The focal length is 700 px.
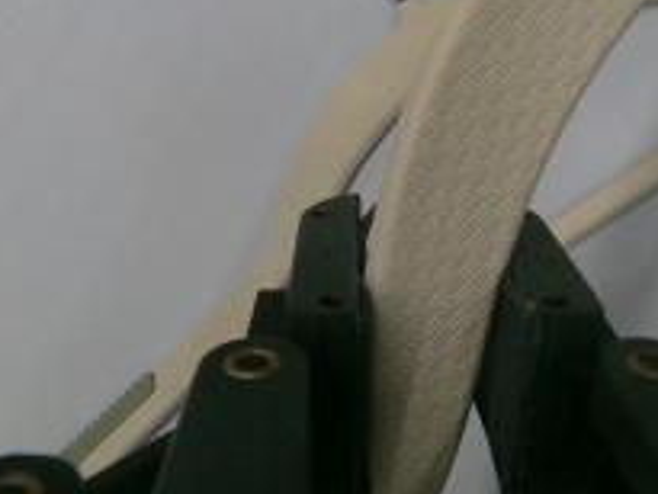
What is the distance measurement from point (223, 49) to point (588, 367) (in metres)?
0.152

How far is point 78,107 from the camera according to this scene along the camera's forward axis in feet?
0.684

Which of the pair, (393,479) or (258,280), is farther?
(258,280)

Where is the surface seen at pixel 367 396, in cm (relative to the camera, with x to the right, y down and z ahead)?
(0.5, 1.8, 8.4)

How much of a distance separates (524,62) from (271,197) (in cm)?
10.9

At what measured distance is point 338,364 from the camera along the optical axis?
0.078 m

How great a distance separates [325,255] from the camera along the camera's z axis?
90 mm

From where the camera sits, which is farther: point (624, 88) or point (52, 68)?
point (52, 68)

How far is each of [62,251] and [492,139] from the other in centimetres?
14.9

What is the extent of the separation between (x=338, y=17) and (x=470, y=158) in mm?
123

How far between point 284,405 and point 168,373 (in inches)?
4.40

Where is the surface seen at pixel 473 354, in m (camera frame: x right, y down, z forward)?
(0.018, 0.013, 0.085)

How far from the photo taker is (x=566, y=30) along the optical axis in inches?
2.88

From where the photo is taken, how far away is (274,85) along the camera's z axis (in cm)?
18.8

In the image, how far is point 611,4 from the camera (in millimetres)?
72

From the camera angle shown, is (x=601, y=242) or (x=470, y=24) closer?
(x=470, y=24)

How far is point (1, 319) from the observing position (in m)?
0.193

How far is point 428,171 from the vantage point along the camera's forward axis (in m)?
0.078

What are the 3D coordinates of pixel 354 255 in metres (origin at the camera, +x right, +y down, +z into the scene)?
(0.003, 0.001, 0.089)

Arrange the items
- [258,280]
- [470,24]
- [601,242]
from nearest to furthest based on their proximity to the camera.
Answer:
[470,24]
[601,242]
[258,280]

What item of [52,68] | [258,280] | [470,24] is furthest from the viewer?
[52,68]

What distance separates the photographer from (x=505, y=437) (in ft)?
0.266
